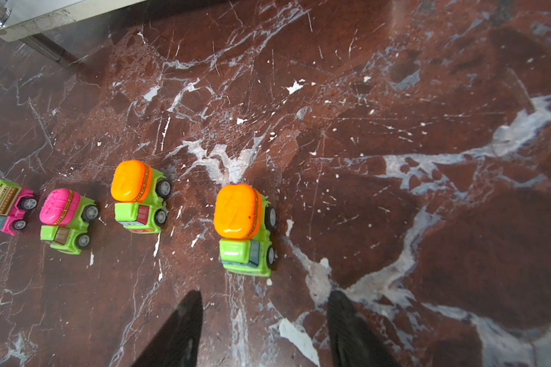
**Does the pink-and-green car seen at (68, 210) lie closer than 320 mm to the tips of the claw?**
yes

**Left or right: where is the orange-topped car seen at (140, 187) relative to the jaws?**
left

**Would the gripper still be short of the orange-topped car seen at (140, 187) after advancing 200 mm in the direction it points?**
no

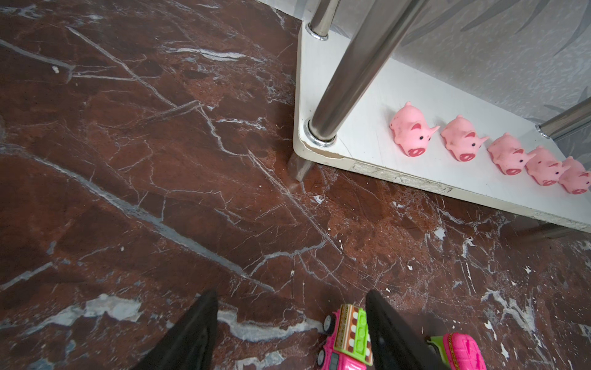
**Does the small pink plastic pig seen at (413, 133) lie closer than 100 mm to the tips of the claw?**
no

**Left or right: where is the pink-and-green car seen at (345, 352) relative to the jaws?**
right

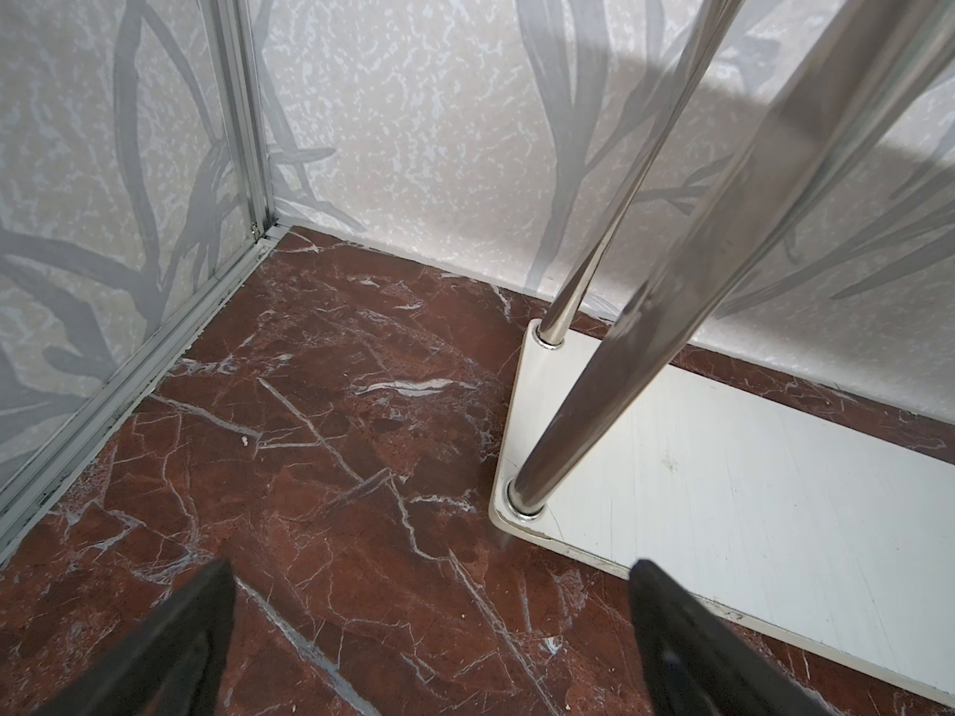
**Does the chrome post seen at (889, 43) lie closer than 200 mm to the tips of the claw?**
yes

